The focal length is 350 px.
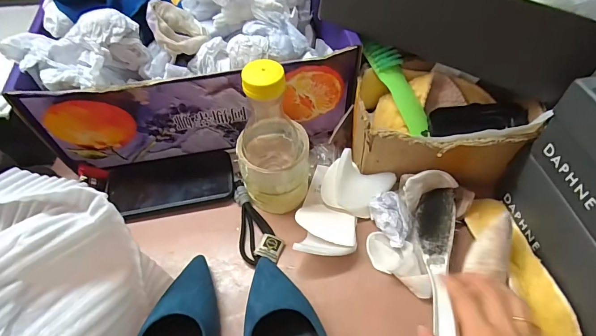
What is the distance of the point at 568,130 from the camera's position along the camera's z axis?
0.34 metres

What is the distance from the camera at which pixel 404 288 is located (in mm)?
389

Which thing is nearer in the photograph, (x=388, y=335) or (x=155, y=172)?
(x=388, y=335)

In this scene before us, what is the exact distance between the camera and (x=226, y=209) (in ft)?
1.50

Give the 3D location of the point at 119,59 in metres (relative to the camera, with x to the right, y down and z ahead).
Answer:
(-0.214, -0.130, 0.425)

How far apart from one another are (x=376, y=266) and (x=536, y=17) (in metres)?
0.38

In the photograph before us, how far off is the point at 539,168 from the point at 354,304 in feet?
0.80

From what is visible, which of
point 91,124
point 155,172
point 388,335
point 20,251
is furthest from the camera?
point 155,172

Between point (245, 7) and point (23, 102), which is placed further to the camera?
point (245, 7)

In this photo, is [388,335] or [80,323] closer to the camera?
[80,323]

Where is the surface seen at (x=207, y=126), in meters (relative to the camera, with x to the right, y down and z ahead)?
(-0.119, -0.055, 0.468)

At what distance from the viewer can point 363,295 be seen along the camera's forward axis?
1.265ft

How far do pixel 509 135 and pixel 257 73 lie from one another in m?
0.27

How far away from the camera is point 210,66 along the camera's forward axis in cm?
44.7

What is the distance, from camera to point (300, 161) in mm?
409

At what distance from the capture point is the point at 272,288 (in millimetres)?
356

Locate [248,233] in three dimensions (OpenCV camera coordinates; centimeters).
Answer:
(-6.1, 8.1, 43.7)

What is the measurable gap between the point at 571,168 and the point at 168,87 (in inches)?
16.55

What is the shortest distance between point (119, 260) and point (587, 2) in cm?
49.1

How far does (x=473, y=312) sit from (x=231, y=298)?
24.0 centimetres

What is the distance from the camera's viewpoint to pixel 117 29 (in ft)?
1.32

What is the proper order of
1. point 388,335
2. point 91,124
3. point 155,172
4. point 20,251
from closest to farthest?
point 20,251 < point 388,335 < point 91,124 < point 155,172

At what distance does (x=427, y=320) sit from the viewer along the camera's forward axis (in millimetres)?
364
